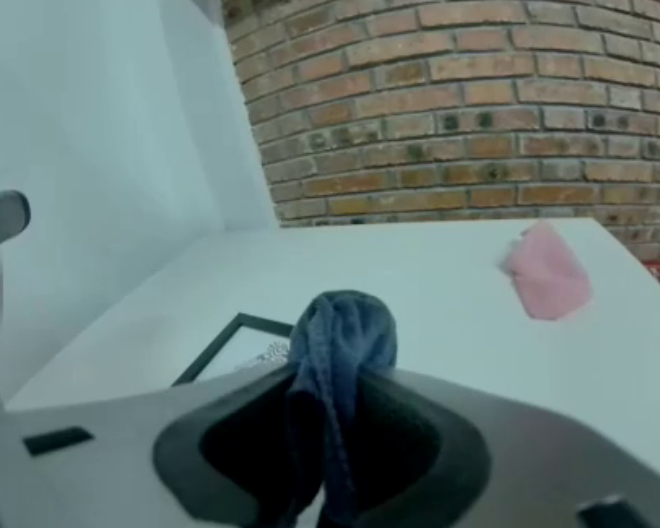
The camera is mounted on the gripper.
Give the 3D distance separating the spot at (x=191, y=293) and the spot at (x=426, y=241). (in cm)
around 37.1 cm

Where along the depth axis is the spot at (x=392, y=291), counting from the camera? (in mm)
around 274 mm

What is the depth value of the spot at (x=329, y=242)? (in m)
around 0.405 m

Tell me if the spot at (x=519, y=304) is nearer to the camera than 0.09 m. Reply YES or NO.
NO

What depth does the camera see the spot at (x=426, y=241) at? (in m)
around 0.347 m

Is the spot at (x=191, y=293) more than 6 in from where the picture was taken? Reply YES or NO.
YES

